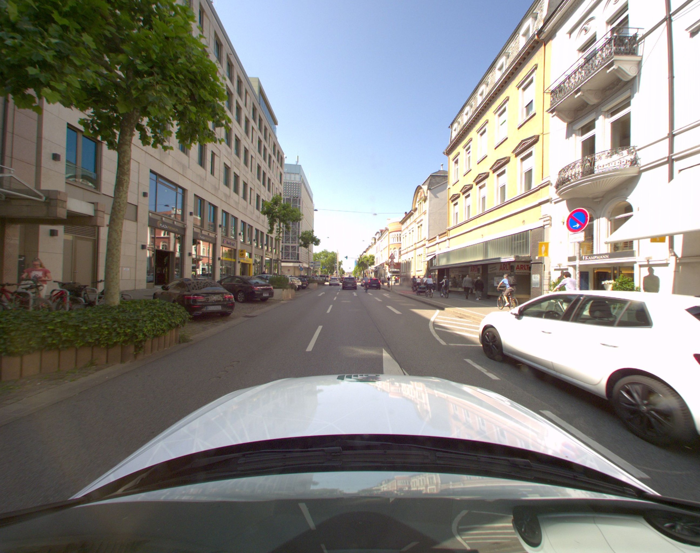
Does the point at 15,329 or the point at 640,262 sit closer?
the point at 15,329

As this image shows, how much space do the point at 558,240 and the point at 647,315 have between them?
41.3ft

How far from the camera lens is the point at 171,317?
226 inches

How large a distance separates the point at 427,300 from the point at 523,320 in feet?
46.3

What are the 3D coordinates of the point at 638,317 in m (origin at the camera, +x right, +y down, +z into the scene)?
(3.00, 0.45, 2.77)

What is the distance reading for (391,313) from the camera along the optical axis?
36.8 feet

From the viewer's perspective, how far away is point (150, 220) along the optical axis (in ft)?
55.5

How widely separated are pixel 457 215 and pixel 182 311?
25.1 metres

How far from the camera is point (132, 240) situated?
15.9 m

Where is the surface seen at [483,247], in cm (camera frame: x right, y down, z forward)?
(968, -203, 1981)

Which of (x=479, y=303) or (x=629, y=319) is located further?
(x=479, y=303)

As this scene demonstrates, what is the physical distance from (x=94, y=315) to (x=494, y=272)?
65.5 ft

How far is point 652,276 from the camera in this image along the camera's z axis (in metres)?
8.95

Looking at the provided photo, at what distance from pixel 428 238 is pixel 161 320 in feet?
106

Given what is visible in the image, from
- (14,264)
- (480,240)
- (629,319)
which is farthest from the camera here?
(480,240)

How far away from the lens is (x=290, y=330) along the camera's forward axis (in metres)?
7.70

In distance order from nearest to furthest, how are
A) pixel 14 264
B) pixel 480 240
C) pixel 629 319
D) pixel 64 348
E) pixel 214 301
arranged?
pixel 629 319 < pixel 64 348 < pixel 214 301 < pixel 14 264 < pixel 480 240

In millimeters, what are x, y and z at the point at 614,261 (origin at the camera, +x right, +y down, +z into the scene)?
(10016, -521, 10097)

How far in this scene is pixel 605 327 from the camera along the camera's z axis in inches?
122

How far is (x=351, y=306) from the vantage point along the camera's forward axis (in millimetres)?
13733

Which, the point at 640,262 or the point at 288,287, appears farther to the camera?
the point at 288,287

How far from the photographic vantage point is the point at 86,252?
13.3 metres

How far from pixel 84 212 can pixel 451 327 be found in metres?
13.9
